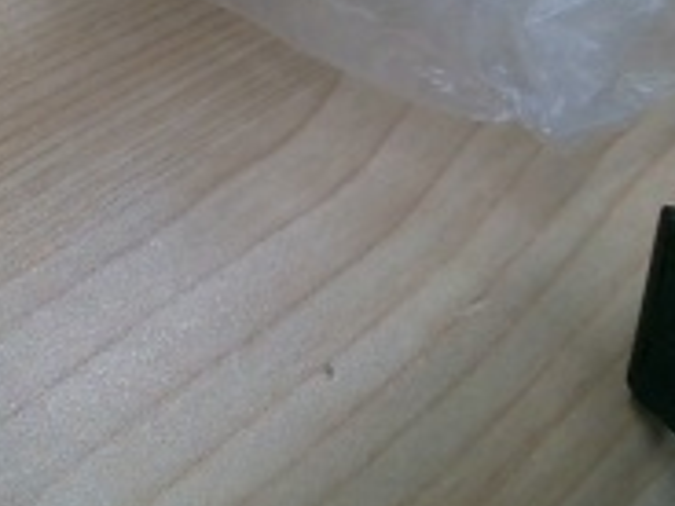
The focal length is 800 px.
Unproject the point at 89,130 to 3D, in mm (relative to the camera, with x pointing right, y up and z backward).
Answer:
(-36, 18, -112)

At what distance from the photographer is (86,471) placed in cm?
9.7

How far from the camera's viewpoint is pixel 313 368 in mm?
107

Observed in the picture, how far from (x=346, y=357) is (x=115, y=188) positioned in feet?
0.13

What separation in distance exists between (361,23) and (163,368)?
53mm

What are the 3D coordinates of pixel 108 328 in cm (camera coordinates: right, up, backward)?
(-3.0, -1.0, -10.3)

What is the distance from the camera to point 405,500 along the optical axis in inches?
4.09

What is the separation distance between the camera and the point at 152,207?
0.11 meters

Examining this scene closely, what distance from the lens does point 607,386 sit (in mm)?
114

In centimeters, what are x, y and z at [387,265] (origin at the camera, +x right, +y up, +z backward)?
(0.6, -0.2, -11.4)

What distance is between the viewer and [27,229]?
0.10m

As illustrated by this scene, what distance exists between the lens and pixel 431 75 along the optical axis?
0.359 ft

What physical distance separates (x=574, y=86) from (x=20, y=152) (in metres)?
0.08

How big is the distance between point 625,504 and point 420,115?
0.06 m

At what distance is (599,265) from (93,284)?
70 mm

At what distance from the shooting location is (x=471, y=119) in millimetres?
115

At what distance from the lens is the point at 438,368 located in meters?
0.11

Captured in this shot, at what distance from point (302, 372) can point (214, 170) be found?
3.1 centimetres
